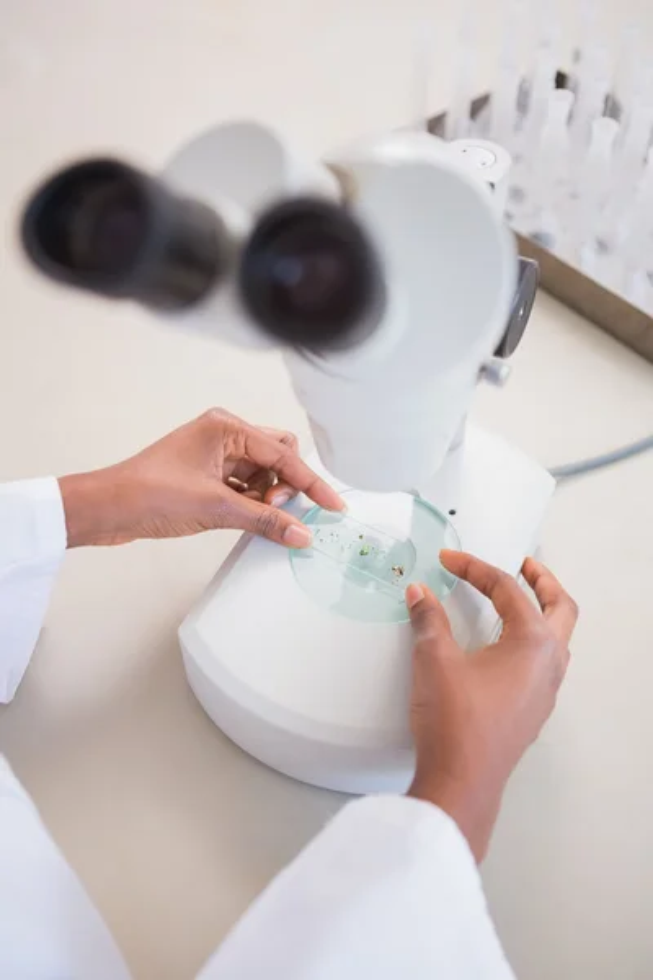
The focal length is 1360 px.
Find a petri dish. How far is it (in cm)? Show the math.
Pixel: (374, 554)
Edges: (294, 575), (456, 534)
Apparent size = sqrt((456 - 294)^2 + (575 - 534)^2) = 167 px
Actual size: about 9.1 cm
Distance = focal length * actual size / apparent size = 1360 * 9.1 / 167 = 74.1 cm
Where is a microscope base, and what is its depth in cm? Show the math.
Pixel: (337, 659)
Edges: (229, 737), (542, 469)
Apparent size = sqrt((542 - 229)^2 + (737 - 469)^2) = 412 px
Actual size: about 21.2 cm
Distance = focal length * actual size / apparent size = 1360 * 21.2 / 412 = 70.0 cm
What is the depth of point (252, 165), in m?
0.473
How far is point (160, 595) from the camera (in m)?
0.807
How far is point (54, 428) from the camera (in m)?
0.911
